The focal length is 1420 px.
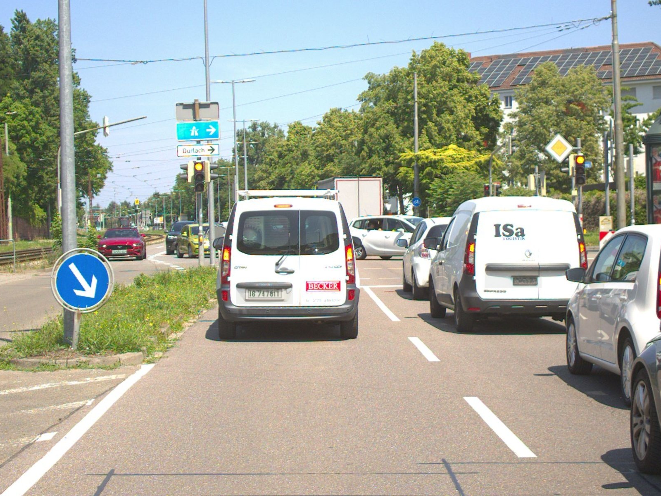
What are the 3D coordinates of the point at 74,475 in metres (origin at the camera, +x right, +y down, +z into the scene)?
(-1.52, 1.35, 8.42)

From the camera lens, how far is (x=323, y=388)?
41.5 ft

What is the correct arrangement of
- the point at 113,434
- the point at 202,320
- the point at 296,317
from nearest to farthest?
the point at 113,434, the point at 296,317, the point at 202,320

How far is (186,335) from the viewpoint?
18140mm

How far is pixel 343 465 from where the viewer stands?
8809 mm

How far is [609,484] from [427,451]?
149cm

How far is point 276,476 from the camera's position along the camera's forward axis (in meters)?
8.38

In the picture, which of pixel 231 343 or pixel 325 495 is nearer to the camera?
pixel 325 495

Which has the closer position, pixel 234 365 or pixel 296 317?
pixel 234 365

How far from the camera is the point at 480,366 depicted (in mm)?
14551

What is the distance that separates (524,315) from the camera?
18980 mm

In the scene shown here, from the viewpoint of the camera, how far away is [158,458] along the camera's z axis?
29.5 ft

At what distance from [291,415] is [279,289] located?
6236 millimetres

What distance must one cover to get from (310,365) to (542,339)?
4.16 meters

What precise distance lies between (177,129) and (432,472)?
31043 mm

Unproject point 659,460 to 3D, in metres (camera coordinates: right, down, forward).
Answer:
(1.94, 1.24, 8.37)

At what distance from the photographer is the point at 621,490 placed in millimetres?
8041

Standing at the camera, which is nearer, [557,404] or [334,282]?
[557,404]

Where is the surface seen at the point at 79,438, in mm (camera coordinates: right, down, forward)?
(-1757, 1323, 9875)

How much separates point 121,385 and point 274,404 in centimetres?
203

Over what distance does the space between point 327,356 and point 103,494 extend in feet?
25.7

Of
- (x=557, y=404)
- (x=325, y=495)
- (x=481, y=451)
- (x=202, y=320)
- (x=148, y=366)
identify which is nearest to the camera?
(x=325, y=495)

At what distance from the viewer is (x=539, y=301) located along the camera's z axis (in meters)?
18.1
